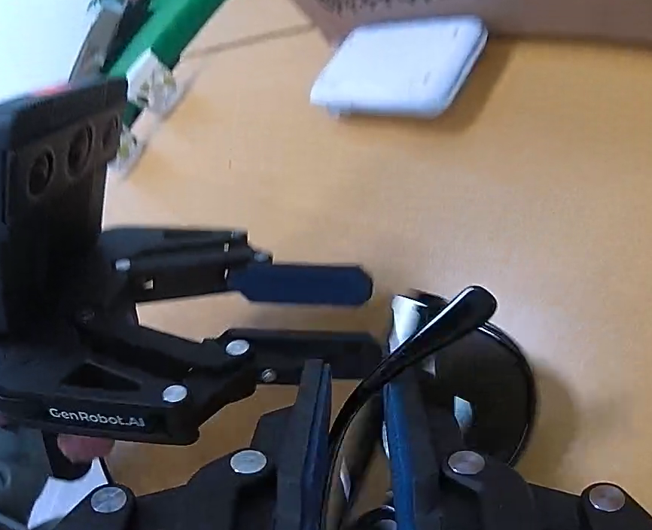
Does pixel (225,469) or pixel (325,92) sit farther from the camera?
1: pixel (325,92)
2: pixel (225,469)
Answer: 1
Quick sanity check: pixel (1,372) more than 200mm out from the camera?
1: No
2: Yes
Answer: 1
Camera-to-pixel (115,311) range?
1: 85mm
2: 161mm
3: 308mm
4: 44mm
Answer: 2
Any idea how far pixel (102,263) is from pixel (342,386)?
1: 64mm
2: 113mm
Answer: 2
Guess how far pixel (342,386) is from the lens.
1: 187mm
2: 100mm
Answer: 1
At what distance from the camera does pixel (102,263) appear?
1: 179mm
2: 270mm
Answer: 1
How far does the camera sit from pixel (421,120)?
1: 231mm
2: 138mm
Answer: 1
